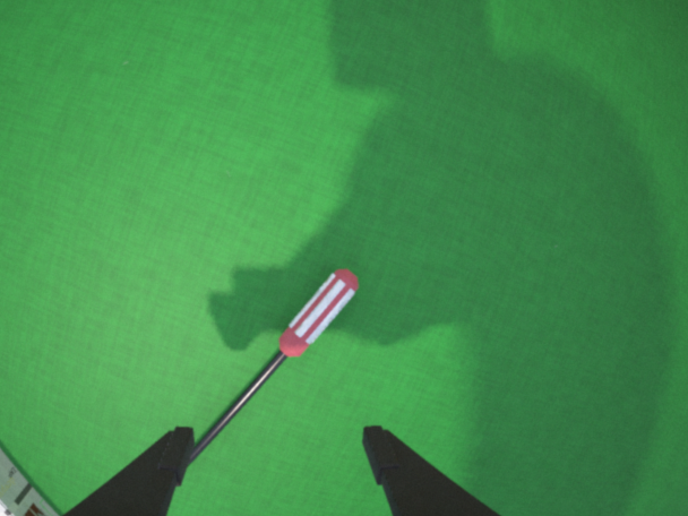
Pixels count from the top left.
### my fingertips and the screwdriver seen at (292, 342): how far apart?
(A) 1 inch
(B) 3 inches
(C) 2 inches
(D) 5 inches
(C)

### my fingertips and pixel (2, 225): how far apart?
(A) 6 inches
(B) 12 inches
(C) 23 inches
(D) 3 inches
(A)

